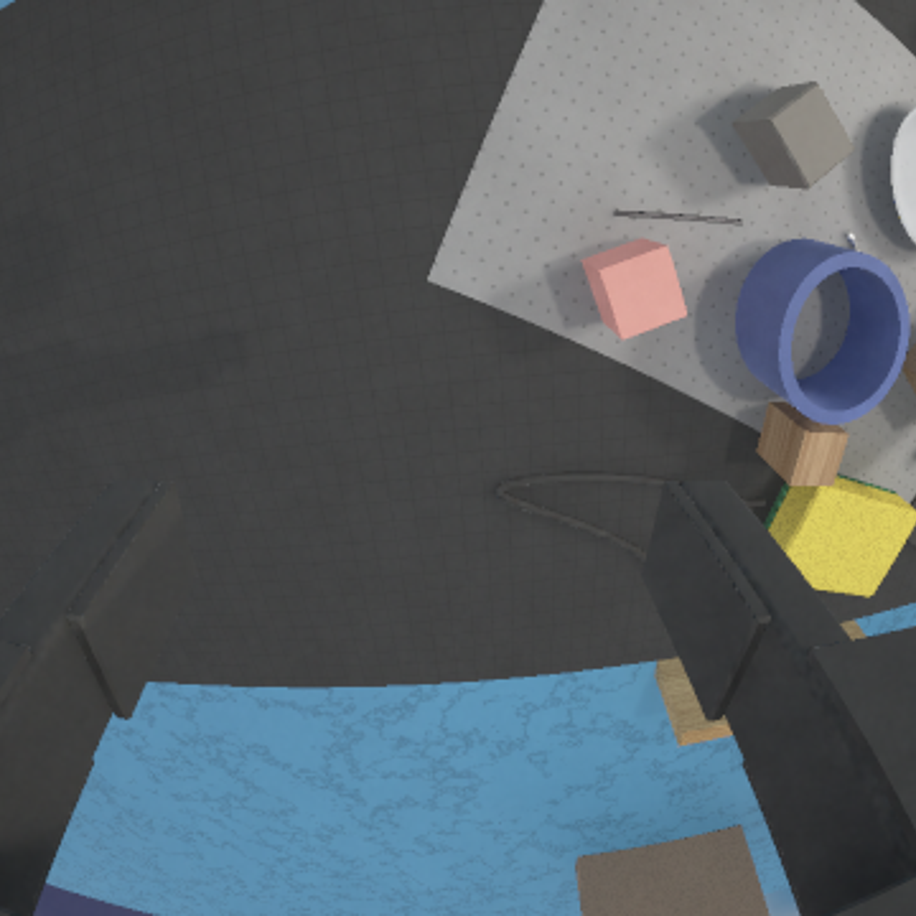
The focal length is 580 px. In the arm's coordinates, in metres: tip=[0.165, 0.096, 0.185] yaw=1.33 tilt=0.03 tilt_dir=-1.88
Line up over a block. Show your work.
Block: at (800, 446)
Going straight down, the gripper lands at: (433, 288)
Offset right in the picture ≈ 0.198 m
Offset up in the picture ≈ -0.061 m
Picture right, in the arm's axes = (cos(yaw), sin(yaw)) = (cos(1.33), sin(1.33)) = (0.238, 0.971)
Picture up, in the arm's axes = (-sin(yaw), cos(yaw)) = (-0.971, 0.238)
Move = offset right × picture right + offset up × picture up = 0.198 × (0.238, 0.971) + (-0.061) × (-0.971, 0.238) = (0.106, 0.178) m
New position = tip + move = (0.165, 0.096) + (0.106, 0.178) = (0.271, 0.274) m
Distance to move = √(0.106² + 0.178²) = 0.207 m
Lined up already (within 0.02 m)? 0.207 ≥ 0.02, so no
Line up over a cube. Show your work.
Cube: at (634, 286)
Going straight down, the gripper lands at: (433, 288)
Offset right in the picture ≈ 0.091 m
Offset up in the picture ≈ 0.012 m
Picture right, in the arm's axes = (cos(yaw), sin(yaw)) = (cos(1.33), sin(1.33)) = (0.238, 0.971)
Picture up, in the arm's axes = (-sin(yaw), cos(yaw)) = (-0.971, 0.238)
Move = offset right × picture right + offset up × picture up = 0.091 × (0.238, 0.971) + 0.012 × (-0.971, 0.238) = (0.010, 0.091) m
New position = tip + move = (0.165, 0.096) + (0.010, 0.091) = (0.175, 0.187) m
Distance to move = √(0.010² + 0.091²) = 0.092 m
Lined up already (within 0.02 m)? 0.092 ≥ 0.02, so no
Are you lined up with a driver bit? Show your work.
Driver bit: at (683, 217)
Going straight down, the gripper lands at: (433, 288)
Offset right in the picture ≈ 0.125 m
Offset up in the picture ≈ 0.045 m
Picture right, in the arm's axes = (cos(yaw), sin(yaw)) = (cos(1.33), sin(1.33)) = (0.238, 0.971)
Picture up, in the arm's axes = (-sin(yaw), cos(yaw)) = (-0.971, 0.238)
Move = offset right × picture right + offset up × picture up = 0.125 × (0.238, 0.971) + 0.045 × (-0.971, 0.238) = (-0.014, 0.132) m
New position = tip + move = (0.165, 0.096) + (-0.014, 0.132) = (0.151, 0.228) m
Distance to move = √((-0.014)² + 0.132²) = 0.133 m
Lined up (within 0.02 m)? 0.133 ≥ 0.02, so no
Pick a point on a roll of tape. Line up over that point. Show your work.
Roll of tape: at (861, 344)
Going straight down, the gripper lands at: (433, 288)
Offset right in the picture ≈ 0.247 m
Offset up in the picture ≈ -0.007 m
Picture right, in the arm's axes = (cos(yaw), sin(yaw)) = (cos(1.33), sin(1.33)) = (0.238, 0.971)
Picture up, in the arm's axes = (-sin(yaw), cos(yaw)) = (-0.971, 0.238)
Move = offset right × picture right + offset up × picture up = 0.247 × (0.238, 0.971) + (-0.007) × (-0.971, 0.238) = (0.066, 0.238) m
New position = tip + move = (0.165, 0.096) + (0.066, 0.238) = (0.231, 0.334) m
Distance to move = √(0.066² + 0.238²) = 0.247 m
Lined up already (within 0.02 m)? 0.247 ≥ 0.02, so no
